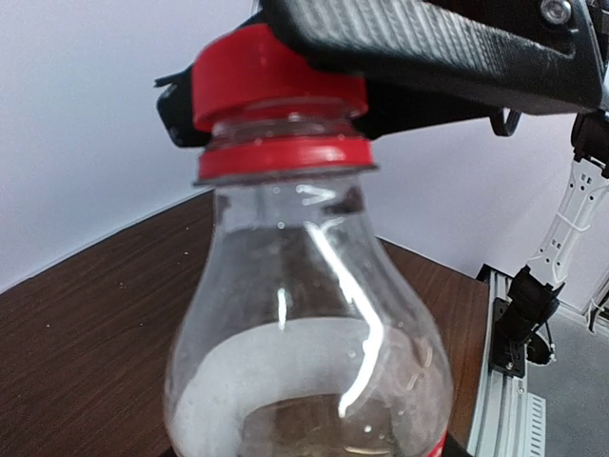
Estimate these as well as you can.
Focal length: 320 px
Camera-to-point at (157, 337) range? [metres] 0.390 metres or so.
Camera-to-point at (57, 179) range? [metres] 0.431 metres or so.
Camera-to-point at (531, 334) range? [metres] 0.450 metres or so.
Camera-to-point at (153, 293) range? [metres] 0.458 metres or so.
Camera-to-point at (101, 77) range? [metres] 0.432 metres or so.
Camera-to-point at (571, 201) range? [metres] 0.337 metres or so.
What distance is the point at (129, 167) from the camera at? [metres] I'd estimate 0.569 metres.
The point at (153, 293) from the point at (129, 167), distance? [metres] About 0.285 metres, straight-line.
